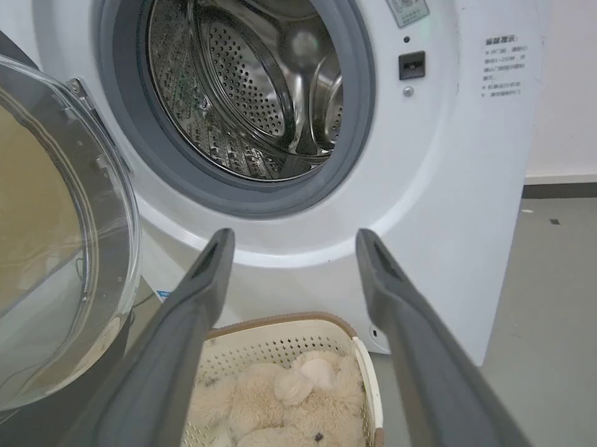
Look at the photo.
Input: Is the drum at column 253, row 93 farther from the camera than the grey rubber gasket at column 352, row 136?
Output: Yes
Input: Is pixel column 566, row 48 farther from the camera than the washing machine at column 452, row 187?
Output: Yes
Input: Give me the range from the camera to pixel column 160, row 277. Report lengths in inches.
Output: Approx. 22.4 in
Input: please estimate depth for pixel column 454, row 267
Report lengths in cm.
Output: Approx. 37.2 cm
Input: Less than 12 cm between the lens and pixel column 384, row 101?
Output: No
